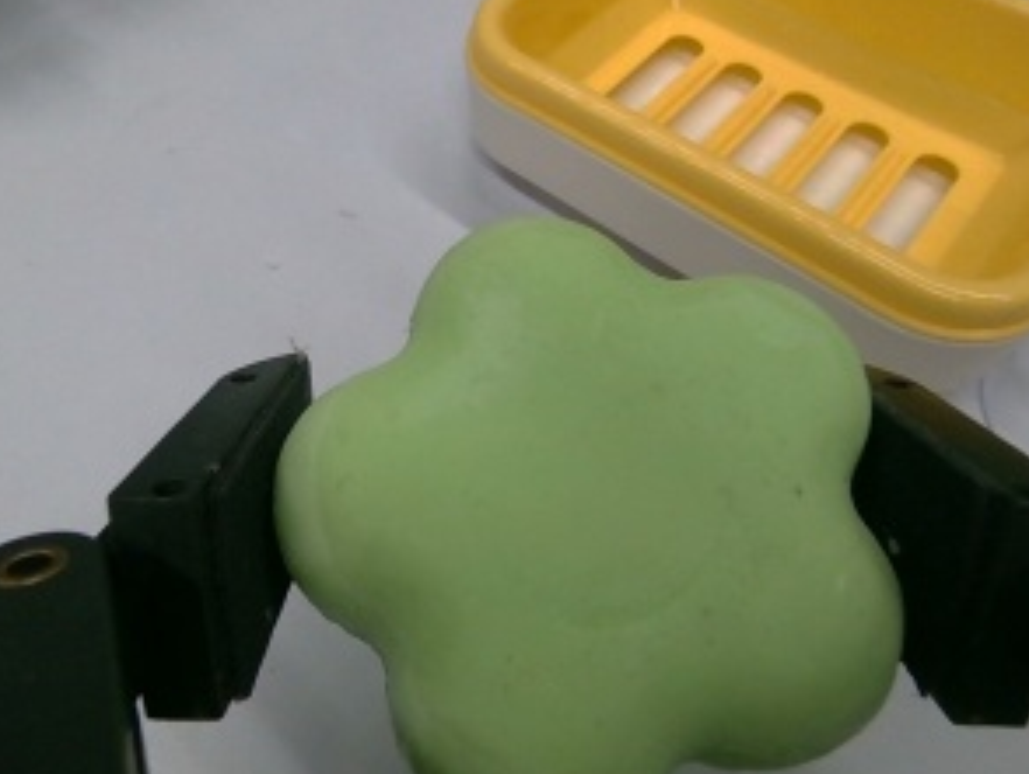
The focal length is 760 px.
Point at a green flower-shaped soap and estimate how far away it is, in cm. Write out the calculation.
Position in the image: (568, 523)
Endpoints: (286, 553), (850, 466)
Apparent span = √((850 - 286)² + (553 - 466)²) = 571 px
Real span ≈ 5.0 cm
Distance from the camera = focal length × real span / apparent span = 760 × 5.0 / 571 = 6.7 cm
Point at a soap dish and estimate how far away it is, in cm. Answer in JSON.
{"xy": [855, 127], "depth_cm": 18.6}
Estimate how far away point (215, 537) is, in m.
0.066
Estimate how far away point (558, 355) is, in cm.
6.6
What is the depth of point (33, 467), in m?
0.154
